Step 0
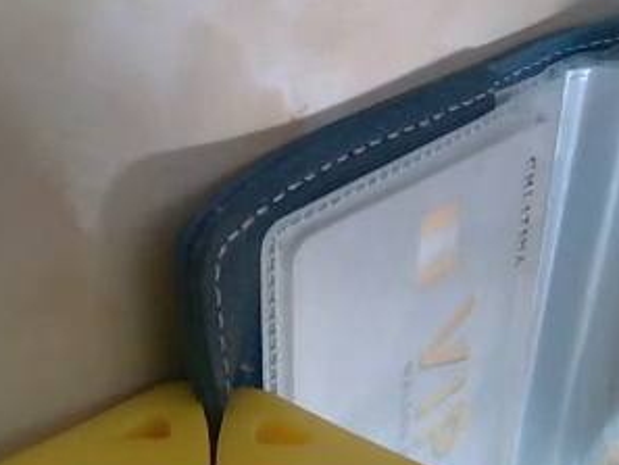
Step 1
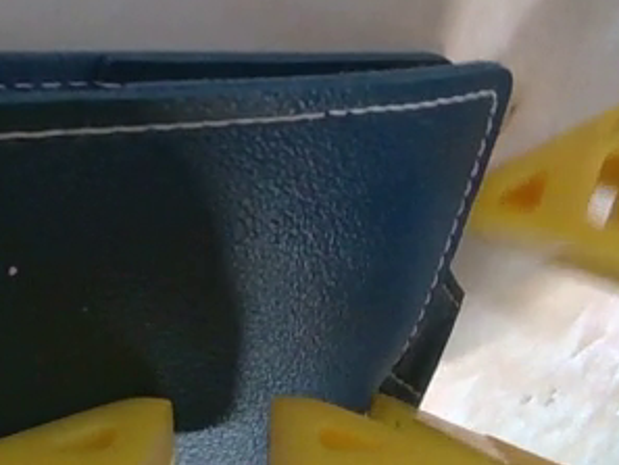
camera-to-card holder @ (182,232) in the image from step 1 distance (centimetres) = 8
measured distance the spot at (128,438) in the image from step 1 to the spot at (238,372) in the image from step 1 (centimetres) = 2
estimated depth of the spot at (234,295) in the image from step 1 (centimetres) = 9
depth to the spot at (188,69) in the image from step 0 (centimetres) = 8
